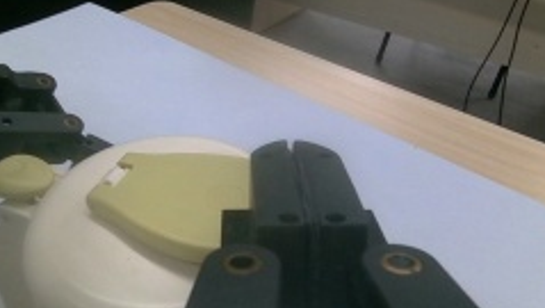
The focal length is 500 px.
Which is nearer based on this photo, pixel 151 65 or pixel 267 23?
pixel 151 65

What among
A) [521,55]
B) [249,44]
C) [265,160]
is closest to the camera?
[265,160]

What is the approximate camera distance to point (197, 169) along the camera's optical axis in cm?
13.8

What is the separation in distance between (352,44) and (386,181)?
1.784 meters

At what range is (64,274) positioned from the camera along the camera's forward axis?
0.354ft

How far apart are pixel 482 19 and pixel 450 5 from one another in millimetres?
91

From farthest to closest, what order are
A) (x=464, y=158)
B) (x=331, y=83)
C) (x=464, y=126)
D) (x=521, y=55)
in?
(x=521, y=55) > (x=331, y=83) > (x=464, y=126) > (x=464, y=158)

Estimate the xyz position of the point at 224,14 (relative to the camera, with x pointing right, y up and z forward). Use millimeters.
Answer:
(-123, 352, 1248)

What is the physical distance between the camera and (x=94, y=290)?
3.90 inches

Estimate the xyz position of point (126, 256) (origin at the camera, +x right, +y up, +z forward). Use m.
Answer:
(-0.036, -0.026, 0.122)

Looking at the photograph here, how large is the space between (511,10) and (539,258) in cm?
118.7

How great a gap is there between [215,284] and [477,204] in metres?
0.287

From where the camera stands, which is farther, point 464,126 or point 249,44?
point 249,44

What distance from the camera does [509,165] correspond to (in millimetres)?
384

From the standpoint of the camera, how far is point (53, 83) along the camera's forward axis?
0.199 m

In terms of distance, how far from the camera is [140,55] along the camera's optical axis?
0.453 metres

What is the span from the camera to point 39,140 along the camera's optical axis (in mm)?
175

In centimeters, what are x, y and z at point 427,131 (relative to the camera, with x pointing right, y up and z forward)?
(12.6, 1.9, 41.4)

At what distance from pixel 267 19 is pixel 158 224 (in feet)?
6.737

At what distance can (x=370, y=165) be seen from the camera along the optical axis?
0.342m

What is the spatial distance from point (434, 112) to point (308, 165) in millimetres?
365

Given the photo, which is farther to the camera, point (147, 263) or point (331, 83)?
point (331, 83)

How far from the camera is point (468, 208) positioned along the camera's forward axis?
0.313 m
